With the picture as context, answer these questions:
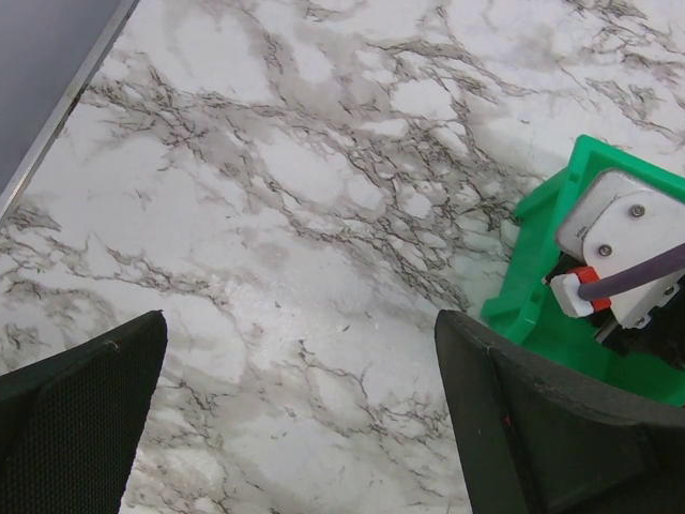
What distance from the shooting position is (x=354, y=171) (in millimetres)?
386

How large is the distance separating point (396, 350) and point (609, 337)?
149mm

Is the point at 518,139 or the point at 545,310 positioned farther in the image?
the point at 518,139

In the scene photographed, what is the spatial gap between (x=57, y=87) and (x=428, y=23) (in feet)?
1.086

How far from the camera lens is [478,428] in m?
0.112

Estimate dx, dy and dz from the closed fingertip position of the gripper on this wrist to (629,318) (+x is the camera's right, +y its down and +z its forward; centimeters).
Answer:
(14.9, 0.9, 7.4)

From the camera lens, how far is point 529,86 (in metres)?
0.425

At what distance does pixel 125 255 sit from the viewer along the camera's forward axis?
0.349 meters

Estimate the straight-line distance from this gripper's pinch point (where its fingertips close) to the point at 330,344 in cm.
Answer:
20.9

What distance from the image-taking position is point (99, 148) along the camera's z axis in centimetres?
36.6

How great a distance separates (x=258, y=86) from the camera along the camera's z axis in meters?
0.395

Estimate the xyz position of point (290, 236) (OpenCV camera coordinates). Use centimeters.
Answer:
(-4.2, -1.6, 36.8)

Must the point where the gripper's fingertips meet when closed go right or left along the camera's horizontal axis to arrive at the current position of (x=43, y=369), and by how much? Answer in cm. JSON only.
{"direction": "left", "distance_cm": 4.7}

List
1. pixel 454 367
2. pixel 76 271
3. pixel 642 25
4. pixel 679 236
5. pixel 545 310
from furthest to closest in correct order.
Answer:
pixel 642 25 > pixel 545 310 > pixel 76 271 > pixel 679 236 > pixel 454 367

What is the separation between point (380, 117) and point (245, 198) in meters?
0.136

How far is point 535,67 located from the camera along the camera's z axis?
430 millimetres

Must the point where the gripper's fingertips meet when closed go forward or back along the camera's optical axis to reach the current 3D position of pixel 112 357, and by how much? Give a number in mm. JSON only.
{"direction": "back", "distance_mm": 42}

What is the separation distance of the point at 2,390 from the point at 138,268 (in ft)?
0.935

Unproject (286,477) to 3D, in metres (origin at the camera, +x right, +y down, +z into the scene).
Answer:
(-0.040, 0.157, 0.327)

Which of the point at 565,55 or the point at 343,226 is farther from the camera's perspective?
the point at 565,55

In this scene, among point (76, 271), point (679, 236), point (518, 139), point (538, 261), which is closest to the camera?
point (679, 236)

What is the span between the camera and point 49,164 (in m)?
0.358

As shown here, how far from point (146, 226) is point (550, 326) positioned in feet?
1.078

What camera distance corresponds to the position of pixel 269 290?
35.6 cm

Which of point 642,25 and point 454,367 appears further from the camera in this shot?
point 642,25

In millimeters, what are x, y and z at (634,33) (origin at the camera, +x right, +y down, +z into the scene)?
(277, -212, 451)

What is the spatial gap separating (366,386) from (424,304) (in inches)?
3.05
